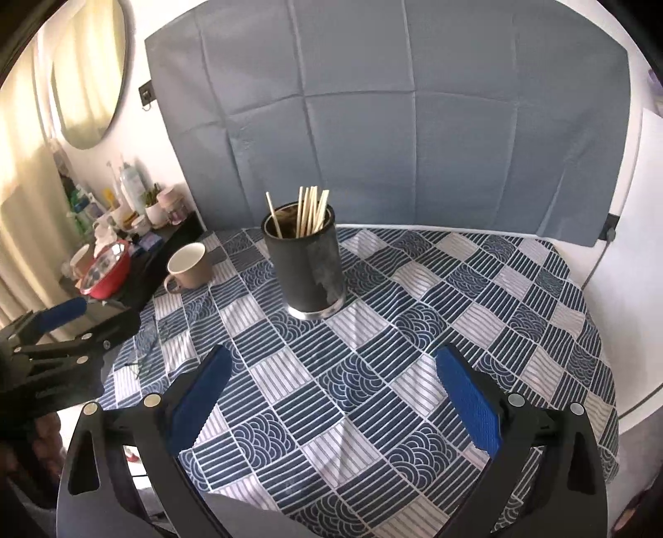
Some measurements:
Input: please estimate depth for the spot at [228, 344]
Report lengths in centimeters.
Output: About 41.3 cm.
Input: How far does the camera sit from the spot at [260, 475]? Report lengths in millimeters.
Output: Depth: 249 mm.
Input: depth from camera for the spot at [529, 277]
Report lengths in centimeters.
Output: I'd estimate 42.4 cm.
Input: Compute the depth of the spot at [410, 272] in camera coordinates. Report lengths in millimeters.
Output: 483 mm, roughly.
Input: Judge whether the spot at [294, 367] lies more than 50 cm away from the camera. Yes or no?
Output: No.
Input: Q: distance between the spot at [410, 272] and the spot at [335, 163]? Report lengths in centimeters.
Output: Best guess: 27.2 cm.
